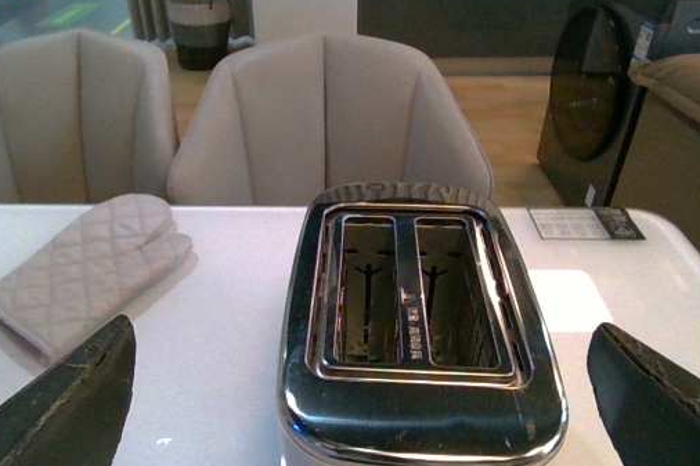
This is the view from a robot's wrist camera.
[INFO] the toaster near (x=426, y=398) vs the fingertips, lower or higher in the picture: lower
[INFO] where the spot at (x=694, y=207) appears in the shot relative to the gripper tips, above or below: above
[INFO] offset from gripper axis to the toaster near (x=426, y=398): 4.7 centimeters to the right / 14.5 centimeters down
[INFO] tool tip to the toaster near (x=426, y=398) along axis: 11.4 centimeters
